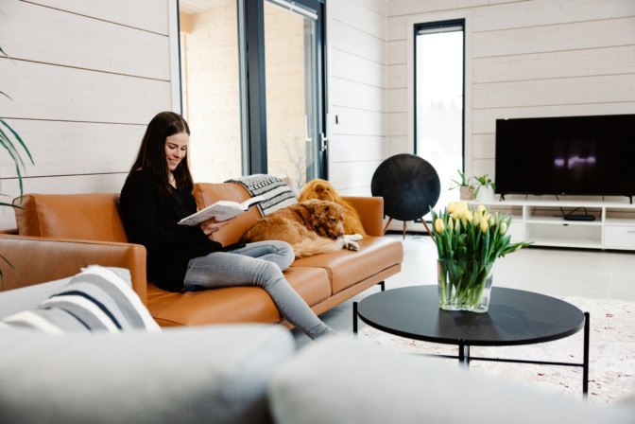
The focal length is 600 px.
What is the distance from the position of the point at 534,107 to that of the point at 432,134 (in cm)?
112

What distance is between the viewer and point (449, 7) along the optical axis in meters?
6.32

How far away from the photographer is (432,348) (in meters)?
2.80

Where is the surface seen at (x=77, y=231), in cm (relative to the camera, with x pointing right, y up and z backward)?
(-93, -7, -233)

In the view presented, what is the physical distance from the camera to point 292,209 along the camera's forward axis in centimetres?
340

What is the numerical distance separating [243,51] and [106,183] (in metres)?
1.79

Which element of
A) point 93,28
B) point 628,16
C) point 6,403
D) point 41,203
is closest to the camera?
point 6,403

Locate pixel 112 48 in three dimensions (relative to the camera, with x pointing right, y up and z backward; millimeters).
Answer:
(-1025, 817, -3021)

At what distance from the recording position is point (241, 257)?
2510 millimetres

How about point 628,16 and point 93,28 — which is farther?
point 628,16

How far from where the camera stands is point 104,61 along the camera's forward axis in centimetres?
298

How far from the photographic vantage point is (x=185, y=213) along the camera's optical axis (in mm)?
2676

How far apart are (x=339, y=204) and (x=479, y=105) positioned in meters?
3.16

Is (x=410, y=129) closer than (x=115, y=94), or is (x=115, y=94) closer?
(x=115, y=94)

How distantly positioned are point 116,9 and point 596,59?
4.54 m

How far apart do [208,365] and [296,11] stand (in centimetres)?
485

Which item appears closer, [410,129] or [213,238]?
[213,238]

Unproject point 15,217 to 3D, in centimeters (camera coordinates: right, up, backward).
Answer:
(-122, -2, -244)

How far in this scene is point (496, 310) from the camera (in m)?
2.16

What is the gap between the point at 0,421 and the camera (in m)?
0.54

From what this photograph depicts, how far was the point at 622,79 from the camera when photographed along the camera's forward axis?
221 inches

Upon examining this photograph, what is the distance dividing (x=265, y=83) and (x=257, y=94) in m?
0.13

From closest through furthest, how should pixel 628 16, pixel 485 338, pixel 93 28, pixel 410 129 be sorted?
pixel 485 338, pixel 93 28, pixel 628 16, pixel 410 129
